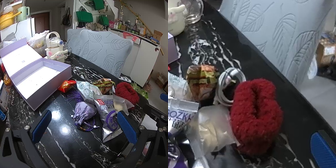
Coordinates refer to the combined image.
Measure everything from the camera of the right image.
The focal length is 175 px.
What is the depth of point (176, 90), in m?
0.24
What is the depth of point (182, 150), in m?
0.22
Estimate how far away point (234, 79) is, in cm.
30.4
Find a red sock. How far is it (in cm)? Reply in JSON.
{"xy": [256, 115], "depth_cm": 21.0}
